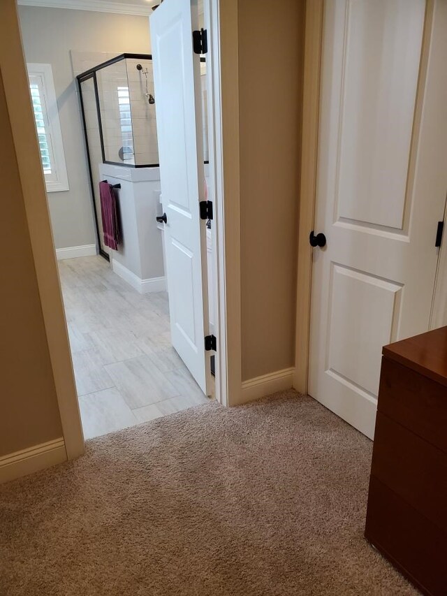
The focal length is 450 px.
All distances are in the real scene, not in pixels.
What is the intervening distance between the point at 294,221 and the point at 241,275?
38 centimetres

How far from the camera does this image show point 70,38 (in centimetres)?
462

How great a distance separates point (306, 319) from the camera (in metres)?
2.30

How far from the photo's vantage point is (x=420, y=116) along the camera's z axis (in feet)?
5.05

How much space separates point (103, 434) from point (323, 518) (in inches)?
43.5

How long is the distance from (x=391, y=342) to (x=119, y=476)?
49.8 inches

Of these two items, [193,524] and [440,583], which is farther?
[193,524]

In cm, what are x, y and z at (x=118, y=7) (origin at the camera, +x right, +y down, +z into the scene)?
(-108, -299, 461)

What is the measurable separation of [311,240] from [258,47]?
865 mm

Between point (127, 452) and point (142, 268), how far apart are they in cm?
229

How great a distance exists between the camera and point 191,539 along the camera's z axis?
5.18 ft

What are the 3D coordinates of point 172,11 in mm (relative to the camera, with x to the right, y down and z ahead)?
(-239, -1334, 2088)

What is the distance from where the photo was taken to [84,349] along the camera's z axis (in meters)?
3.09

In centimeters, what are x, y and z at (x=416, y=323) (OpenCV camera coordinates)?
(73, 10, 170)

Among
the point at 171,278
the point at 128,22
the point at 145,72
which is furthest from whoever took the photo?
the point at 128,22

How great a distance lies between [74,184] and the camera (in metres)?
5.10

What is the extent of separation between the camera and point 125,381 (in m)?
2.68

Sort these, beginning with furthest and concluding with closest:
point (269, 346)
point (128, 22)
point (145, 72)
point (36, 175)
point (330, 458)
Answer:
point (128, 22) > point (145, 72) > point (269, 346) > point (330, 458) > point (36, 175)

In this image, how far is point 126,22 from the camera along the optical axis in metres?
4.74

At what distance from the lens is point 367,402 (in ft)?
6.61

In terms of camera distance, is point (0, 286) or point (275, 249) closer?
point (0, 286)

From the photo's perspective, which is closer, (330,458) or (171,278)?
(330,458)

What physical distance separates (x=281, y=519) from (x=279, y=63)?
1861 millimetres
